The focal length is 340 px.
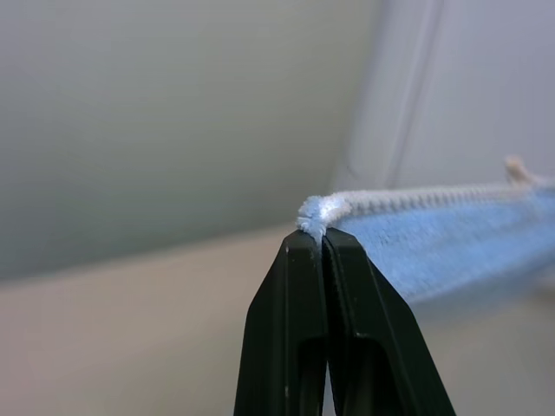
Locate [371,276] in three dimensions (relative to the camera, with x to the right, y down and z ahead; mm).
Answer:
(20, 14, 71)

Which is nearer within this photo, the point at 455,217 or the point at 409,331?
the point at 409,331

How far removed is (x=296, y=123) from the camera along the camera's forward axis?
33.00 inches

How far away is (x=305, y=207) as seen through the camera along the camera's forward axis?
101 mm

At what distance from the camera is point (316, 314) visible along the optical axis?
6.2 centimetres

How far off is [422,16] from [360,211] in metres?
0.90

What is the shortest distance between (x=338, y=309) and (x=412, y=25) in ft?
3.12

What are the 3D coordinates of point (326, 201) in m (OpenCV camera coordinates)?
(0.015, -0.002, 0.104)

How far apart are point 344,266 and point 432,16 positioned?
93.1 cm

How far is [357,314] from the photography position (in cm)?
6.4

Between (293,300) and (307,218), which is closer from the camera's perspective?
(293,300)

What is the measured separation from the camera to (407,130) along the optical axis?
0.89m

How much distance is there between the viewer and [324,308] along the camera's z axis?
64 mm

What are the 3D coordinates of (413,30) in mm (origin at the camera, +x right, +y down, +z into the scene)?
(332, -438, 830)

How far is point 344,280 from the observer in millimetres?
70

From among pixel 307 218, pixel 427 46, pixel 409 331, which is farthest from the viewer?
pixel 427 46

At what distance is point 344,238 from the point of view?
0.276 ft

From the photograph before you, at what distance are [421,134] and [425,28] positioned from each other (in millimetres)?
252

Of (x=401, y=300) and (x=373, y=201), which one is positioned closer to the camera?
(x=401, y=300)

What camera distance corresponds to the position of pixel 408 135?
88.6 cm

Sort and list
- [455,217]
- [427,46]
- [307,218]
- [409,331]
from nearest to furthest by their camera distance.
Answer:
1. [409,331]
2. [307,218]
3. [455,217]
4. [427,46]
